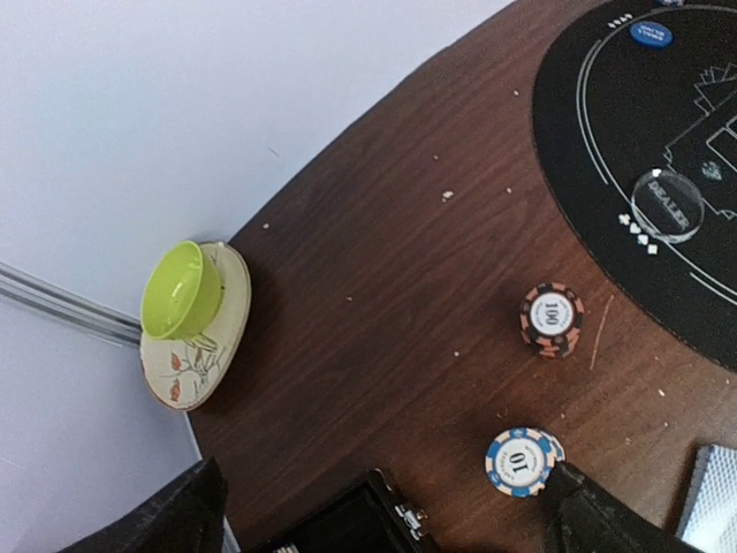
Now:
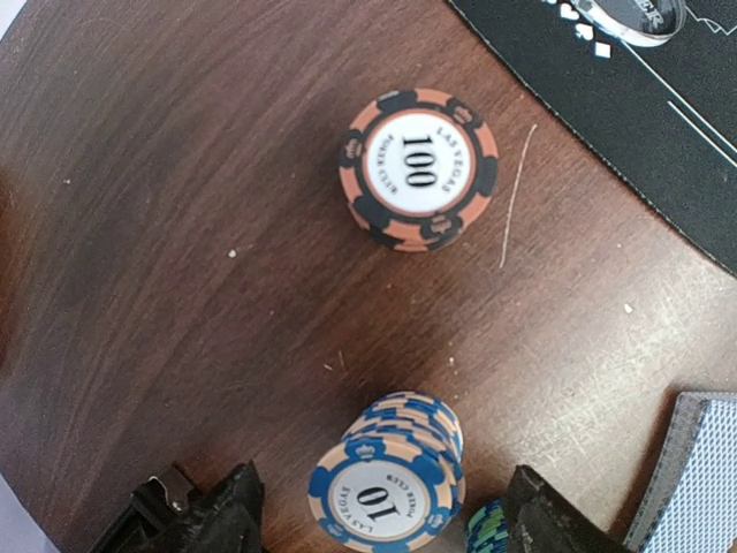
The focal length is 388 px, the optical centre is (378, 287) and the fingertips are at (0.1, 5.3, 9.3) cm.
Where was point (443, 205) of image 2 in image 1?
[560, 332]
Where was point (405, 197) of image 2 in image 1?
[545, 328]
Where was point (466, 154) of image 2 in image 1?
[571, 311]
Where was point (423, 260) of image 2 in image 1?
[552, 364]
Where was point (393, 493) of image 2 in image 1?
[527, 457]
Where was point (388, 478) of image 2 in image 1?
[526, 448]
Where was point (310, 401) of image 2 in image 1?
[486, 433]
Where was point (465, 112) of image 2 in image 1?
[571, 293]
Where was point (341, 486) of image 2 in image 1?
[503, 452]
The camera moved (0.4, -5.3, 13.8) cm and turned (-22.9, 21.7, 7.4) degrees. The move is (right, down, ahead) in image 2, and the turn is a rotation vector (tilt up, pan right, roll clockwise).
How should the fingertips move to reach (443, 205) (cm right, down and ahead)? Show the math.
Match in image 1: (560, 332)
Lens distortion: too large to triangulate
Depth by eye ≈ 9.2 cm
Right of the camera = (x − centre x) × depth / focal length = (443 − 378) × 9.2 / 388 = 1.5 cm
Down from the camera = (y − centre y) × depth / focal length = (205 − 287) × 9.2 / 388 = -1.9 cm
Offset = (right, down, depth) − fingertips = (1.5, -1.9, 9.2) − (0.1, 5.3, 9.3) = (1.4, -7.2, -0.1) cm
Between the fingers? no
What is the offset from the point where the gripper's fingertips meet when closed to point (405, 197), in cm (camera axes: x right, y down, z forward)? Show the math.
Match in image 1: (545, 328)
Lens distortion: too large to triangulate
Depth by eye ≈ 9.3 cm
Right of the camera = (x − centre x) × depth / focal length = (405 − 378) × 9.3 / 388 = 0.6 cm
Down from the camera = (y − centre y) × depth / focal length = (197 − 287) × 9.3 / 388 = -2.2 cm
Offset = (right, down, depth) − fingertips = (0.6, -2.2, 9.3) − (0.1, 5.3, 9.3) = (0.5, -7.5, 0.0) cm
Between the fingers? no
